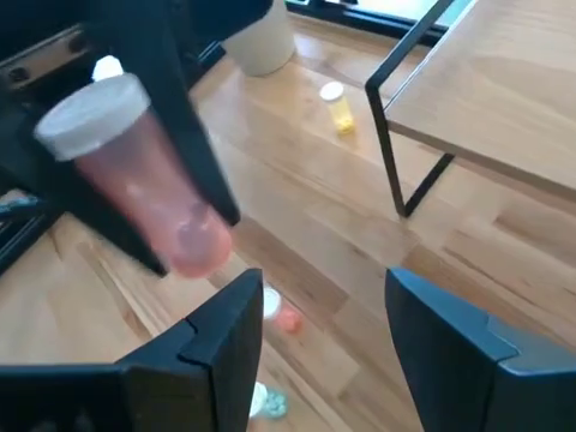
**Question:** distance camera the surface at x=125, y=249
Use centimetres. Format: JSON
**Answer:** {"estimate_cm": 12.3}

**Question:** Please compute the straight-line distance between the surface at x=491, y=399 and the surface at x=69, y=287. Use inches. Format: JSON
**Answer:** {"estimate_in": 22.6}

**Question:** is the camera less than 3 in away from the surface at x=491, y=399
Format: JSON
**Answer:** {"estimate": true}

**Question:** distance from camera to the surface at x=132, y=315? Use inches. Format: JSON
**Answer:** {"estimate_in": 18.2}

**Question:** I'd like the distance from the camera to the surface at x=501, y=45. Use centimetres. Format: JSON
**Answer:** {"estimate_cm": 27.6}

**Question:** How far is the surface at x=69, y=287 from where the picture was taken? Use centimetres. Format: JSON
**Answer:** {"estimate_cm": 52.7}

